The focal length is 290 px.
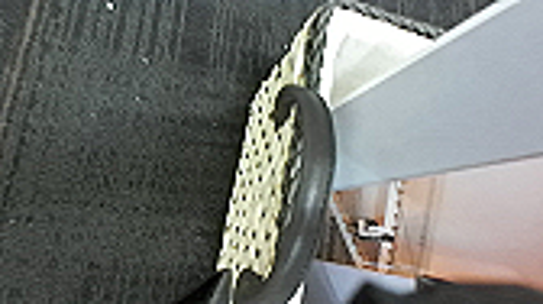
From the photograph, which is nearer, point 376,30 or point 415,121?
point 415,121

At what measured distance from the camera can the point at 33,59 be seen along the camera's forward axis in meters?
0.29

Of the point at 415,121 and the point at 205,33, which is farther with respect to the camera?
the point at 205,33

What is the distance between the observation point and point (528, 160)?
10.9 cm

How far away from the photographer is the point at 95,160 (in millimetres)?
287

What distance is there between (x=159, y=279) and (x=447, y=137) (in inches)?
10.85

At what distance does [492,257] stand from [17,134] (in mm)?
368

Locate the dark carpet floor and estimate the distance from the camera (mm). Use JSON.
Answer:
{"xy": [105, 163], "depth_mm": 289}

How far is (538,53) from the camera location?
106mm

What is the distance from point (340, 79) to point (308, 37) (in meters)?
0.07

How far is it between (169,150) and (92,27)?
6.16 inches

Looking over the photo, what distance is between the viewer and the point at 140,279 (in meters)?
0.28

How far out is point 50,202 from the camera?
26.8cm

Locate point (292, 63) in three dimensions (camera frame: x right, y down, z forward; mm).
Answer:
(19, -76, 225)

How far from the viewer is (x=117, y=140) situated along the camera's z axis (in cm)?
29.7

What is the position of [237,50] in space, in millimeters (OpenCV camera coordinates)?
(-37, -136, 358)

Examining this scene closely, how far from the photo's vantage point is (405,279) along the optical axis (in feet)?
0.53

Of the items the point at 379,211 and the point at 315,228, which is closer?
the point at 315,228
